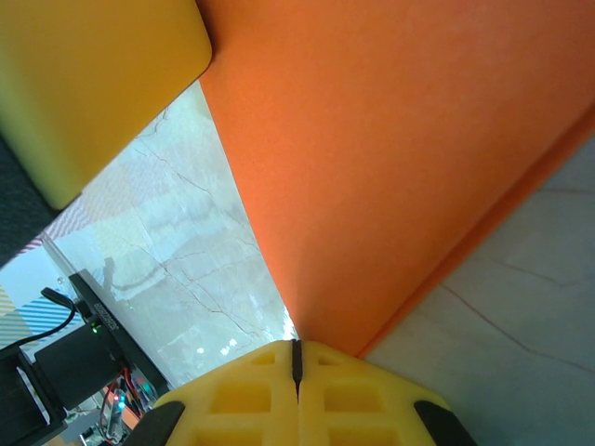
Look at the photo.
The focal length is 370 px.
point (21, 293) camera distance: 561 millimeters
point (35, 408) or point (346, 199) farther away: point (35, 408)
closer to camera (point (264, 341) vs point (258, 58)): point (258, 58)
est. distance point (363, 246) to point (21, 293): 668 millimeters
